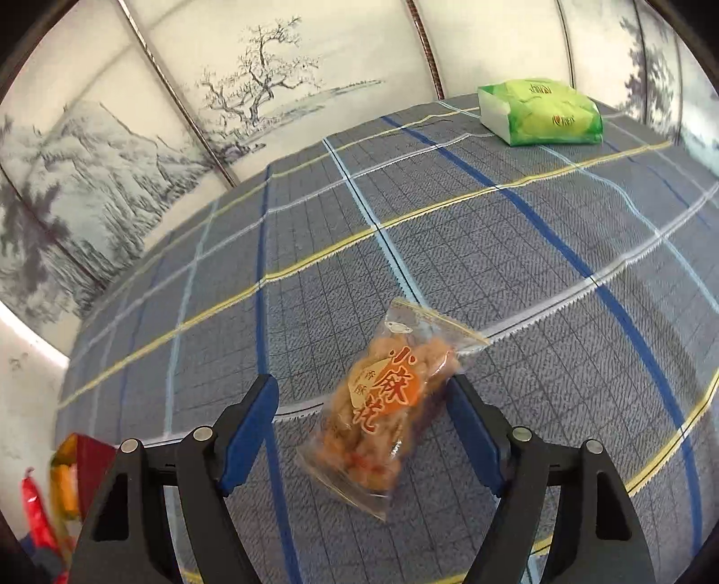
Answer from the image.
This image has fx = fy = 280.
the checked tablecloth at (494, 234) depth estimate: 0.166 meters.
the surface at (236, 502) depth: 0.116 meters.
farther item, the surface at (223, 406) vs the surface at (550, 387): The surface at (223, 406).
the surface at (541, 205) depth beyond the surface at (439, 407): 0.050 meters.
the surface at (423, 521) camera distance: 0.090 meters.
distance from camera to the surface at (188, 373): 0.186 meters.
